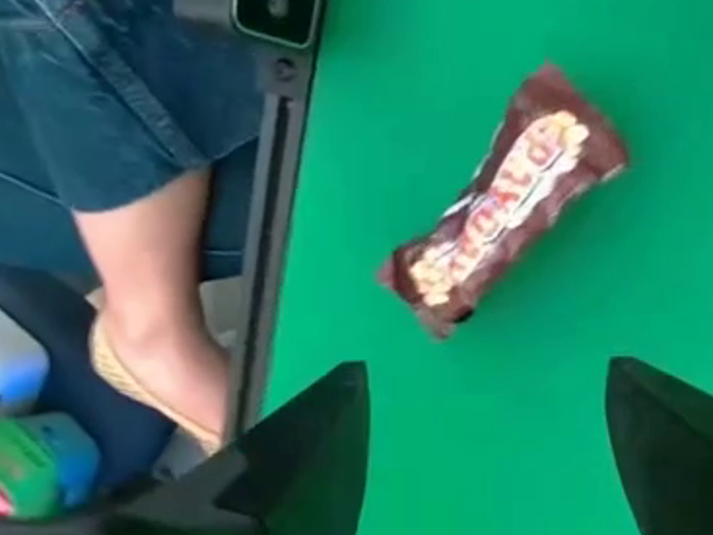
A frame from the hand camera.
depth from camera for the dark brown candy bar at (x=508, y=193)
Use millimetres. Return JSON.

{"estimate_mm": 200}

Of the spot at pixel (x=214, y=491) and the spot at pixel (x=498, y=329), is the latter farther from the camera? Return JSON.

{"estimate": true}

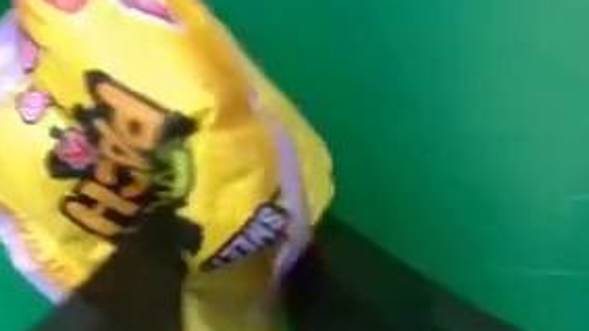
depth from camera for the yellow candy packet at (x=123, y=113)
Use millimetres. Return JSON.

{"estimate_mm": 81}

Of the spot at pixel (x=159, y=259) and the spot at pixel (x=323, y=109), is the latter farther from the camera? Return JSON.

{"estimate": true}

